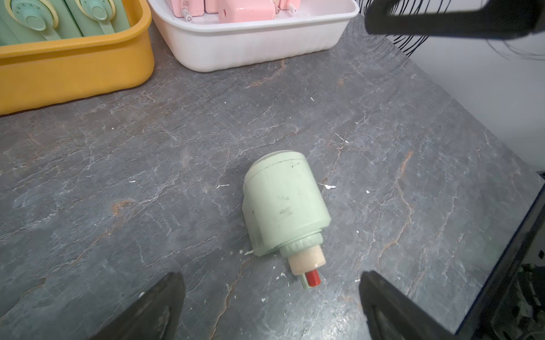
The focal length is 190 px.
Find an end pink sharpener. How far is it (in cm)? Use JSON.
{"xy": [237, 11], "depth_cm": 24.9}
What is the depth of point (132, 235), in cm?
17.7
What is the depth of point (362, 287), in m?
0.10
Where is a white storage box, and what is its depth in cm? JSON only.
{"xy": [209, 45], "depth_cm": 24.5}
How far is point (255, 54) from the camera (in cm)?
29.8
